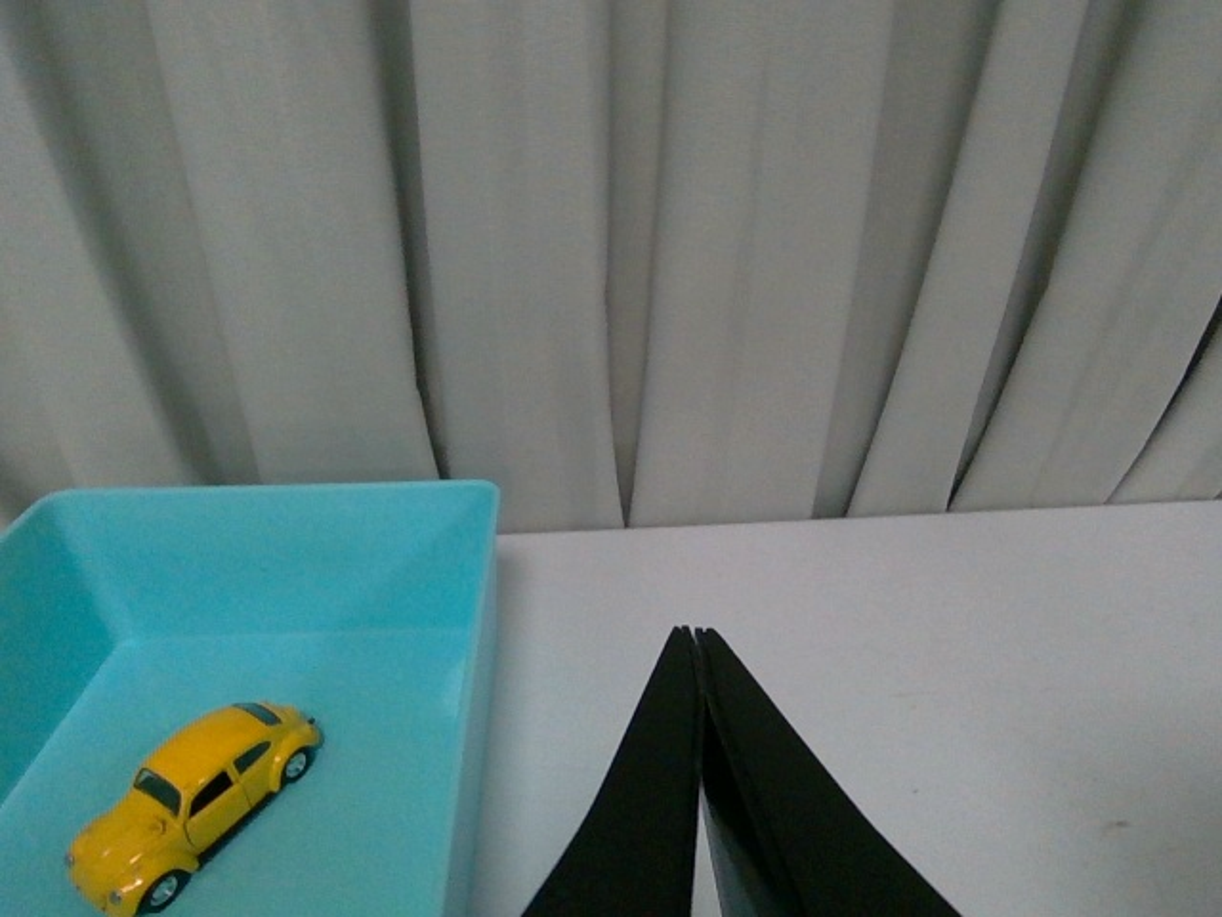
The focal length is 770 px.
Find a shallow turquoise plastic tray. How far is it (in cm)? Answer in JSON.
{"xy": [159, 606], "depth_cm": 44.2}
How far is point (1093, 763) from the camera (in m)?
0.392
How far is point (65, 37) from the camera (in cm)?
37.5
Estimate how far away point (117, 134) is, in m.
0.401
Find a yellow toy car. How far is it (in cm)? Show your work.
Position in the image: (134, 858)
Opposite edges: (149, 757), (223, 834)
Span in pixels = sqrt((223 - 149)^2 + (834 - 757)^2) = 107 px
True span: about 4.6 cm
Distance = focal length * true span / span in pixels = 770 * 4.6 / 107 = 33.1 cm
